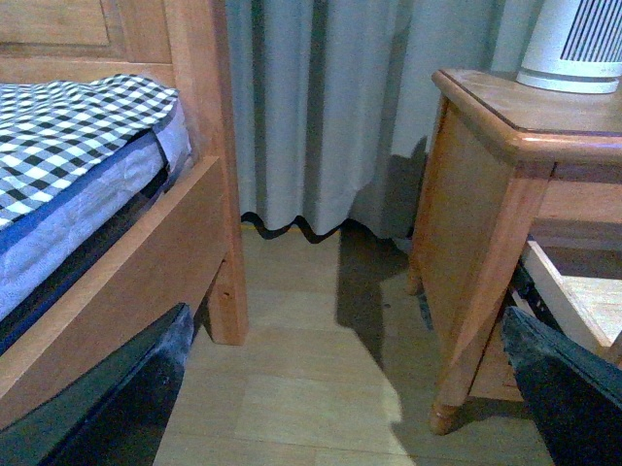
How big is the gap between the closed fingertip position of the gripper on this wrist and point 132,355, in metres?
0.051

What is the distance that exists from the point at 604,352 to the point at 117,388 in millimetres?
350

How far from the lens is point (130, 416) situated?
7.4 cm

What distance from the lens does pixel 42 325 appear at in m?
0.249

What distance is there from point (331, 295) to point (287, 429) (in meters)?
0.342

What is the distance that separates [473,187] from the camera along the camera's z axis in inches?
19.12

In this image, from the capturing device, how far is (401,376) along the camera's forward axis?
0.696 metres

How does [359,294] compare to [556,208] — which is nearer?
[556,208]

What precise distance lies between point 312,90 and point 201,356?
61.0 centimetres

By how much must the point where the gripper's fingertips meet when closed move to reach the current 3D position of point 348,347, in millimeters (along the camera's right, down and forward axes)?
(64, 190, 653)

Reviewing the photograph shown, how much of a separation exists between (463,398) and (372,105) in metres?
0.640

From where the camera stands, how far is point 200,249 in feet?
1.574

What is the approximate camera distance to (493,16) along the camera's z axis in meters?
0.742

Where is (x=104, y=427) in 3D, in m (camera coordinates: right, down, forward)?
(-0.036, 0.033, 0.067)

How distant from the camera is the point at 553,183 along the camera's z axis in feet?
1.240

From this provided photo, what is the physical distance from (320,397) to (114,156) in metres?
0.499

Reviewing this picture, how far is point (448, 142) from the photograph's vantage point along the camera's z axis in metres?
0.633

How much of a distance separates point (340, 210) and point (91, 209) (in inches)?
29.90

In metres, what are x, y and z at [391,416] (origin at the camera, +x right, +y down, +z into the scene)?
(0.131, 0.289, 0.628)

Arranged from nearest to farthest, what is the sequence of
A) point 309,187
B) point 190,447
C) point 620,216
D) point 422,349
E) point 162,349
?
point 162,349 → point 620,216 → point 190,447 → point 422,349 → point 309,187

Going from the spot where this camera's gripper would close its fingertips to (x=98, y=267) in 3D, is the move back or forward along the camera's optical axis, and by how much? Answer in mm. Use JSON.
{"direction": "forward", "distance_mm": 203}

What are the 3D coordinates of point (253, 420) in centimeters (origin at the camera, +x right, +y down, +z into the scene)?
(-9.2, 29.1, 61.5)

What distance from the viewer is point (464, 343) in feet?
1.613

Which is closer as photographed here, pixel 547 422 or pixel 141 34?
pixel 547 422

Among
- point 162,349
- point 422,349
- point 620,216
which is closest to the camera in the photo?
point 162,349

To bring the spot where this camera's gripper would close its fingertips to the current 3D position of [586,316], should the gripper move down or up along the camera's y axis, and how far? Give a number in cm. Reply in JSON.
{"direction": "down", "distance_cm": 4.4}

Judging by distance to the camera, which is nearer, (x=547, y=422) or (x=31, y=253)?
(x=547, y=422)
